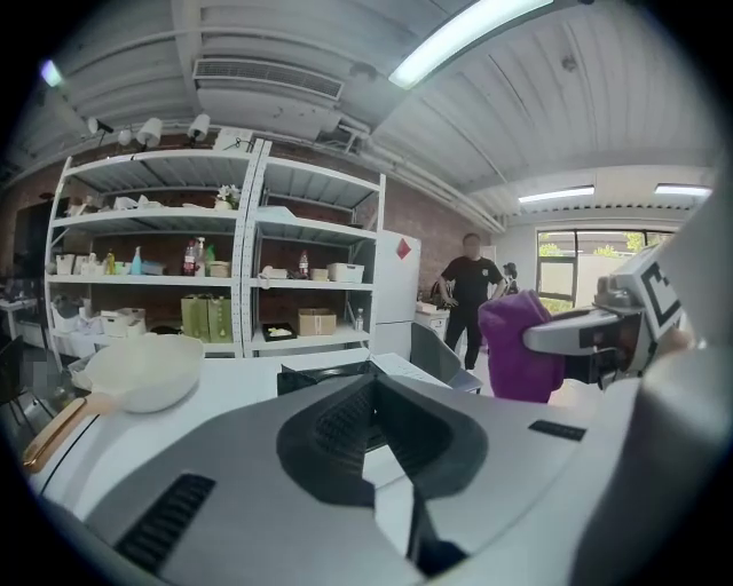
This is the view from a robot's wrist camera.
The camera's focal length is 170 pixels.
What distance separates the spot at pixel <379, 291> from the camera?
It's 1.53m away.
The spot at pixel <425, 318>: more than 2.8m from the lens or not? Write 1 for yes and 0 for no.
0
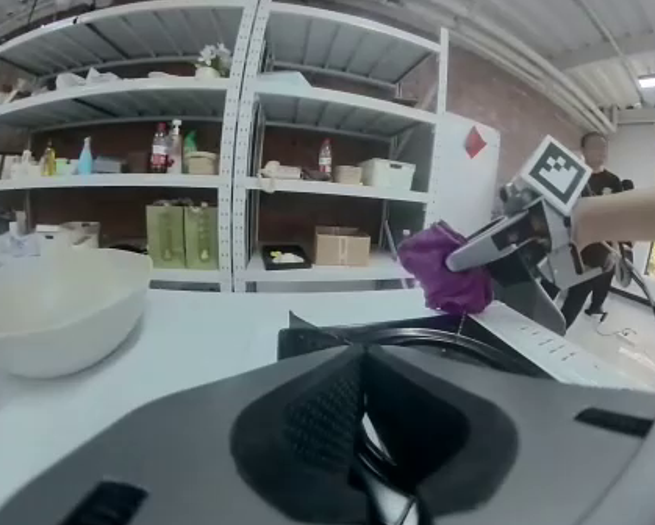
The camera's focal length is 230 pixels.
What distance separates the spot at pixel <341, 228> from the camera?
It's 1.47m away.
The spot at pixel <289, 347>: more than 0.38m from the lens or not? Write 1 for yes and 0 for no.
0
